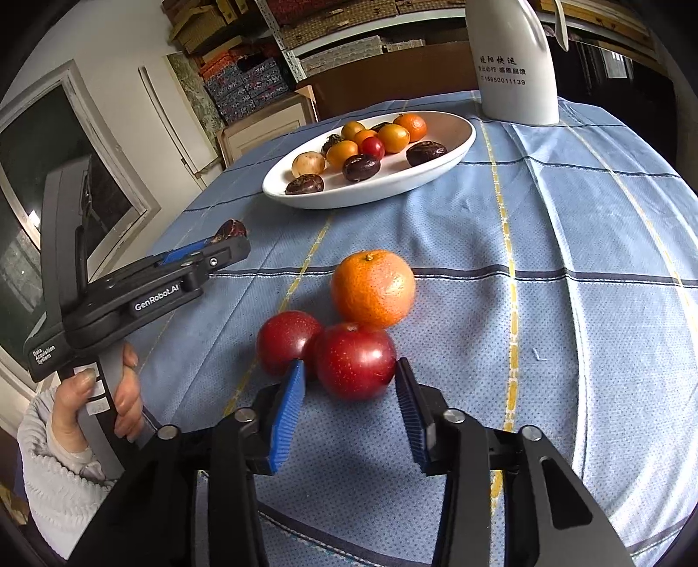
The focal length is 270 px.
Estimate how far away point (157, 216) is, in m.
1.065
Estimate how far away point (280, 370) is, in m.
0.133
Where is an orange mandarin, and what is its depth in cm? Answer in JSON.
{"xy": [373, 289], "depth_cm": 12.9}
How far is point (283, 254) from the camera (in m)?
0.240
